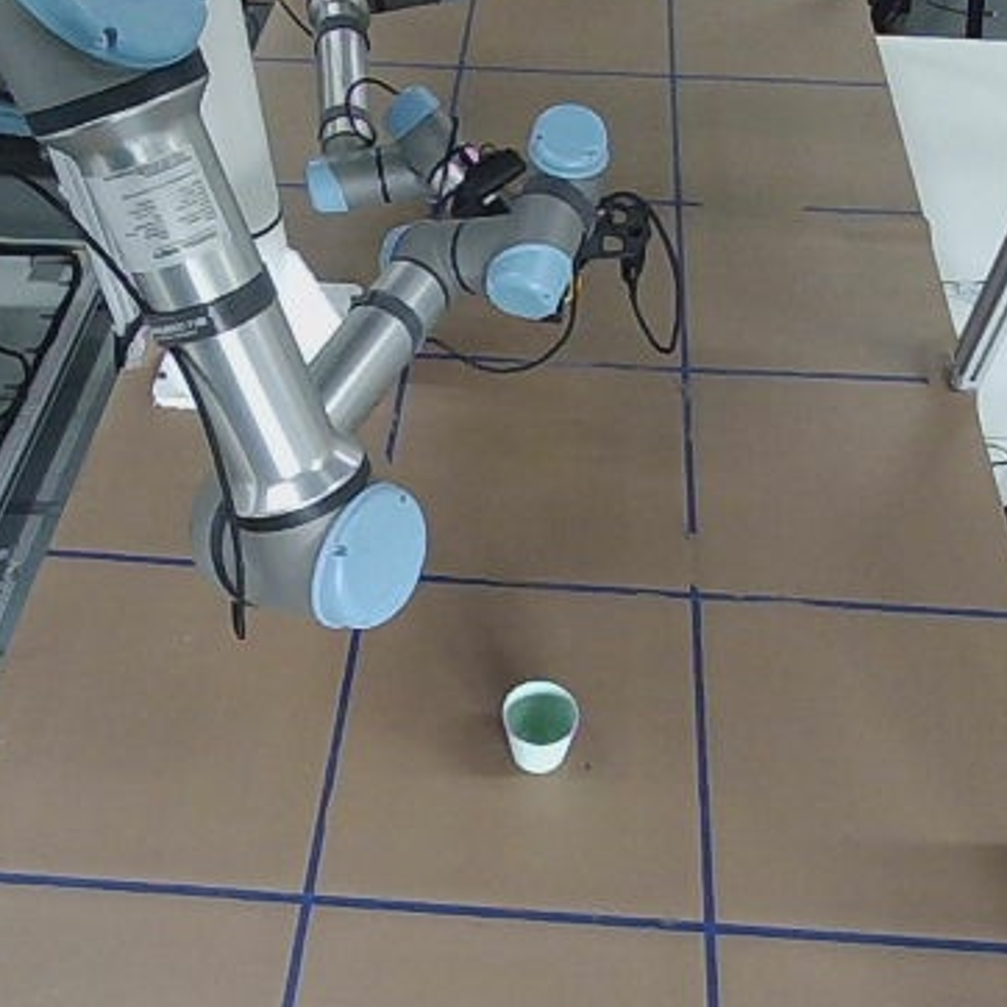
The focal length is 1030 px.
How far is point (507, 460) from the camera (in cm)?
136.1
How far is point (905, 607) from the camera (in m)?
1.230
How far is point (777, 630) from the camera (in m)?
1.213
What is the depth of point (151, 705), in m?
1.152
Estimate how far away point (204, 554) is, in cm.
85.9
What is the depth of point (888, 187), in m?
1.715
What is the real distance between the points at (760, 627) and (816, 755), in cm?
17.3
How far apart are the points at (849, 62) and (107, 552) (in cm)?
166.2
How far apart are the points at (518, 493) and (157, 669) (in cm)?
49.5
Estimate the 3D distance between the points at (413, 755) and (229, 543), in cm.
37.5
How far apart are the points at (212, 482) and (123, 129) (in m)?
0.334
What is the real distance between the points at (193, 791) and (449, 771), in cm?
27.2
